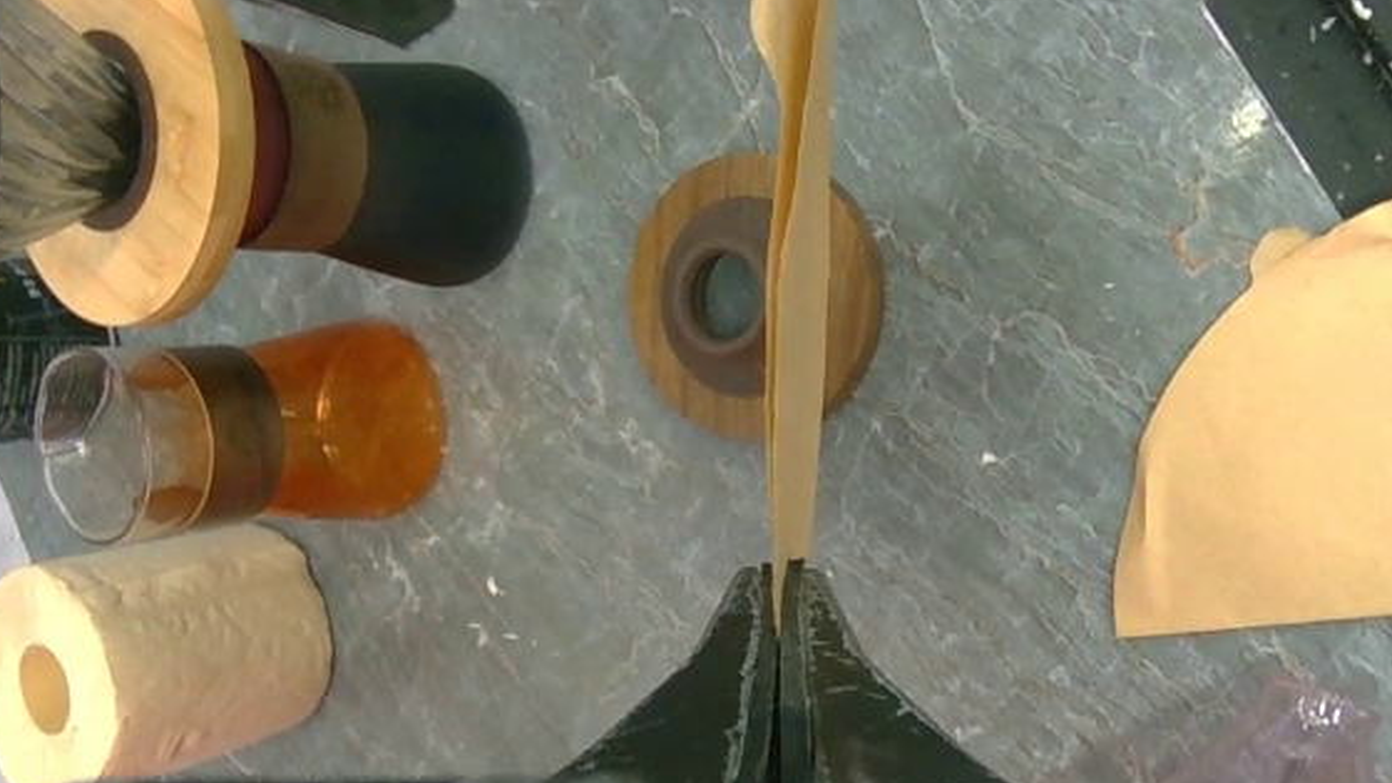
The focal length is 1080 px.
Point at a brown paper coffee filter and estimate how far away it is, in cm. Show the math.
Position in the image: (1338, 500)
Endpoints: (1300, 233), (1343, 618)
Span in the image = sqrt((1343 - 1300)**2 + (618 - 233)**2) = 387 px
Physical span ~ 11.0 cm
Distance = focal length * physical span / span in the image = 1080 * 11.0 / 387 = 30.7 cm
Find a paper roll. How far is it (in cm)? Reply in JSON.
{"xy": [152, 645], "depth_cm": 45.0}
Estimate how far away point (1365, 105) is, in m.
0.29
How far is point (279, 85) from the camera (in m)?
0.34
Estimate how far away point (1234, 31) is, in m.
0.31
